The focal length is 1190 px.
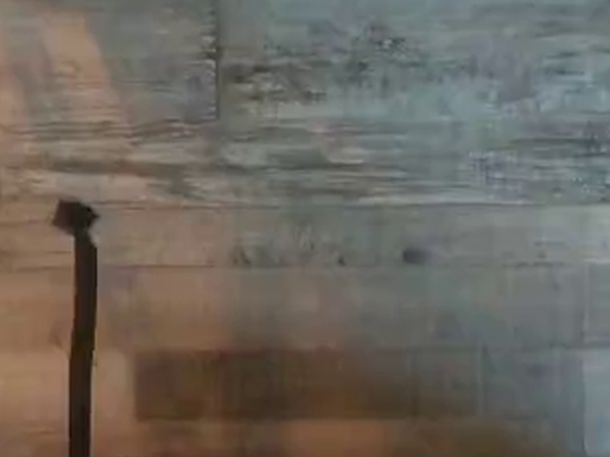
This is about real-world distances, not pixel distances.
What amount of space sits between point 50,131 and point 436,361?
358 millimetres

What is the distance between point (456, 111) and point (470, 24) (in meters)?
0.07

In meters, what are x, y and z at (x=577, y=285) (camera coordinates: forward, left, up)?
(0.934, -0.211, -0.044)

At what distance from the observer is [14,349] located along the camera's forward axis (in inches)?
37.36

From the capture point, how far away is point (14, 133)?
95.6cm

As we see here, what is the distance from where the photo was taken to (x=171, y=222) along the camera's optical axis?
3.111ft

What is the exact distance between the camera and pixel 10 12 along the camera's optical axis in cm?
96.0

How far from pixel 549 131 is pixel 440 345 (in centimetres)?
18.7

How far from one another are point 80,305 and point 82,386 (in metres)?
0.06

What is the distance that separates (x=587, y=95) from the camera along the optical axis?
0.94 meters

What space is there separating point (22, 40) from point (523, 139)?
0.41m

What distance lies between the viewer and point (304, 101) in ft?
3.11

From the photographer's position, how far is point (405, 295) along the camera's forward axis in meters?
0.94

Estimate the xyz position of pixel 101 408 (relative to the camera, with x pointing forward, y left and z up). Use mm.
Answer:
(944, 161, -143)

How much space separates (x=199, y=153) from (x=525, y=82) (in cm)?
26.4

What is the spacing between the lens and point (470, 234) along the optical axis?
93.9 cm

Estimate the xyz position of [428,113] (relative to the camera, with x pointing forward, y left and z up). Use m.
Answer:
(0.944, -0.098, 0.091)

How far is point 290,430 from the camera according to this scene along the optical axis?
938 mm
